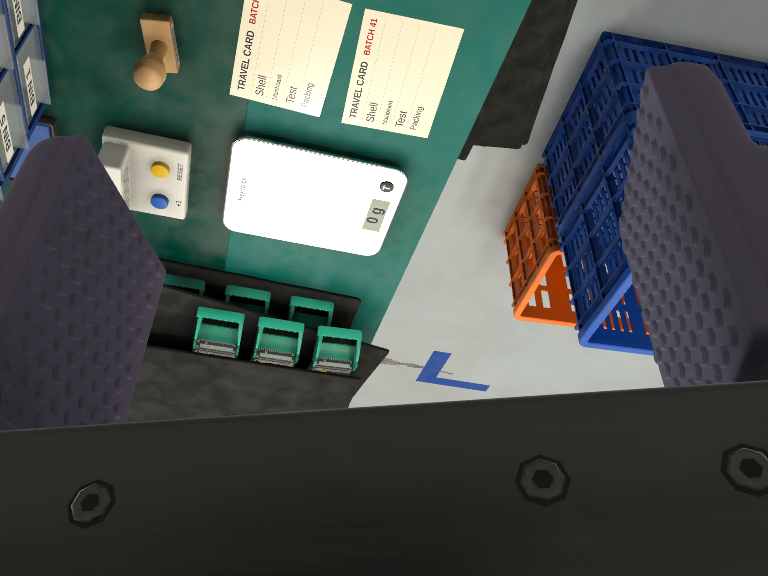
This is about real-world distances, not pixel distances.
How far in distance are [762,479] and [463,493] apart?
2.6 cm

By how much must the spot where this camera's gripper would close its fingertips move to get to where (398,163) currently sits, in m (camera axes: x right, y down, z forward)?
(0.021, -0.137, 0.733)

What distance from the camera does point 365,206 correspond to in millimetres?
899

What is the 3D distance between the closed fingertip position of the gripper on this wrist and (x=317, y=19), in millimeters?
637

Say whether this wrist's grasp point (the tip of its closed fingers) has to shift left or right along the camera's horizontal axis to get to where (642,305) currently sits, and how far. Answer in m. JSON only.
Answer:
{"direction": "right", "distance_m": 0.050}

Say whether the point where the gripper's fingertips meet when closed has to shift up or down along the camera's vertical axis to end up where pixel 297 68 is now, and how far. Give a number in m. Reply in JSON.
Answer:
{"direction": "up", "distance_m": 0.222}

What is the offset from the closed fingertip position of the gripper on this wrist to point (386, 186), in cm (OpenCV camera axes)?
(0.6, -10.8, 73.6)

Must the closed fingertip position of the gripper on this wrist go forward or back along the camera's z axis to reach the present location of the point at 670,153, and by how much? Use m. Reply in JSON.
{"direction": "back", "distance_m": 0.029}

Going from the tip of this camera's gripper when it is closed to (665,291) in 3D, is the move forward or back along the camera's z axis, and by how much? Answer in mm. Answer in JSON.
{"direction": "back", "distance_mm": 20}

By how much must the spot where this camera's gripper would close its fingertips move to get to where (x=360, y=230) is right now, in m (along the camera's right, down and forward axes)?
(-0.029, -0.059, 0.805)

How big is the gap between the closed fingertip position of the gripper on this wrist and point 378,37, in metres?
0.643

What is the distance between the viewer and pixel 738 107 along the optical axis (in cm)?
146.3

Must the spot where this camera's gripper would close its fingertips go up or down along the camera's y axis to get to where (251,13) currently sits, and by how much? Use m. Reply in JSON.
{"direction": "up", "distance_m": 0.262}

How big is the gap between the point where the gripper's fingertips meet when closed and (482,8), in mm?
635

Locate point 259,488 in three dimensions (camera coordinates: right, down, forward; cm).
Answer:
(-1.2, 1.9, 6.5)

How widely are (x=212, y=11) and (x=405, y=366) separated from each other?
6.799 feet

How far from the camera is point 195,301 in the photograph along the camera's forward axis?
100.5cm

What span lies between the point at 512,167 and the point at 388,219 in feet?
3.374

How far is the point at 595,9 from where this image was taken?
4.910 feet

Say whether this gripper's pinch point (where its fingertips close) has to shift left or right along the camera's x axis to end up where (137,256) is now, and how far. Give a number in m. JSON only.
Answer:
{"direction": "left", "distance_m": 0.046}
